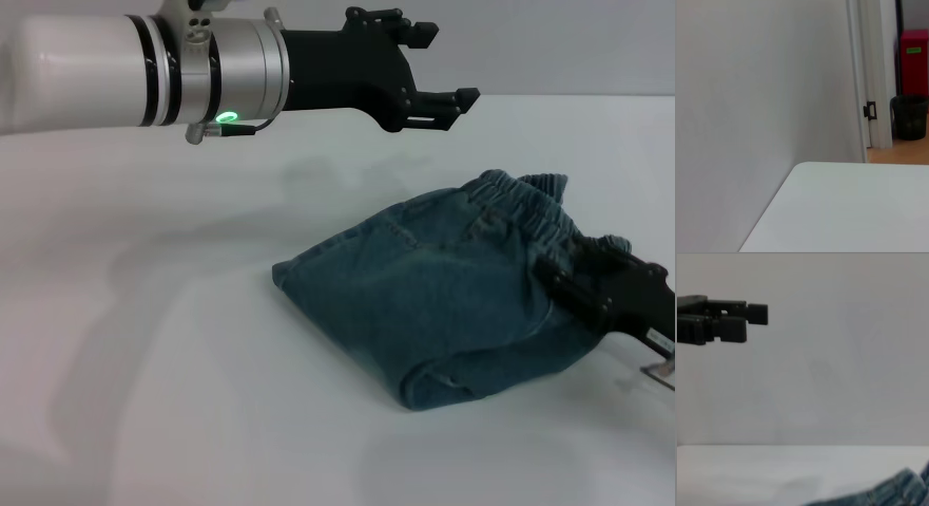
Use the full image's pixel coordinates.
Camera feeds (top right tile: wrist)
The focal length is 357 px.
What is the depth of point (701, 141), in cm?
48.1
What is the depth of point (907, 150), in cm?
234.1
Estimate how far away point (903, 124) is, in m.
2.42
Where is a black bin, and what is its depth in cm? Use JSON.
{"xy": [910, 117], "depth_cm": 237.2}
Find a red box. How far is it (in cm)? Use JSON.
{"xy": [915, 58], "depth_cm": 265.4}
